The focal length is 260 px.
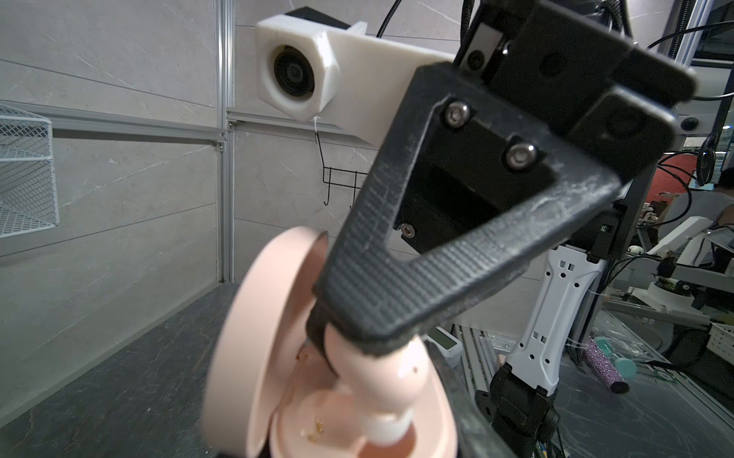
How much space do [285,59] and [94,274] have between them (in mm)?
636

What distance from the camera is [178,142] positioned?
2.018 feet

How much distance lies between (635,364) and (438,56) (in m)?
0.915

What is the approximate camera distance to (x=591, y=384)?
23.52 inches

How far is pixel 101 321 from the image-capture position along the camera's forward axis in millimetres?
509

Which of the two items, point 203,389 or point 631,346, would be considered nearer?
point 203,389

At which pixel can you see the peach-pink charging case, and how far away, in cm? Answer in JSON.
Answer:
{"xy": [246, 341], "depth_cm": 4.6}

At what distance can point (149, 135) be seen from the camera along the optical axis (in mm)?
530

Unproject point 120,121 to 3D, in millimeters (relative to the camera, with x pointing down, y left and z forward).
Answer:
(-166, 460, 476)

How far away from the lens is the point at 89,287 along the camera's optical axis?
18.98 inches

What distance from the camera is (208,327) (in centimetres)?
60.7

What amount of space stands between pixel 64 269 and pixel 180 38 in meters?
0.493

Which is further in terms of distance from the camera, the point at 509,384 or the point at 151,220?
the point at 151,220

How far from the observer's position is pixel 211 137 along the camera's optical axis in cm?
68.5

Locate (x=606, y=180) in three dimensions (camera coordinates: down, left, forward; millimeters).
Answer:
(-9, -62, 66)

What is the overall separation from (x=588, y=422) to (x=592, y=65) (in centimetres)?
71.1

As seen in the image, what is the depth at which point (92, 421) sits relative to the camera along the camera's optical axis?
0.393 m

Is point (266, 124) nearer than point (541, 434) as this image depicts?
No
